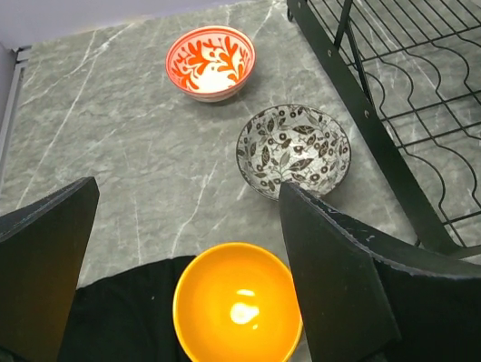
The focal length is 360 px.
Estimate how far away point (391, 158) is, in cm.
35.6
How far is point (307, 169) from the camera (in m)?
0.41
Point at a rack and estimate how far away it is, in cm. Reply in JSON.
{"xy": [397, 43], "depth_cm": 48.7}
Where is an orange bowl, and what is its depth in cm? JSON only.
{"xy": [235, 309], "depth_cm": 33.6}
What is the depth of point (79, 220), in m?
0.13
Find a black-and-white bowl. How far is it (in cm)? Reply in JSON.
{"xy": [294, 143], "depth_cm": 42.0}
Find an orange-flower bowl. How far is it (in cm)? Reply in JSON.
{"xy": [211, 59], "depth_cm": 49.7}
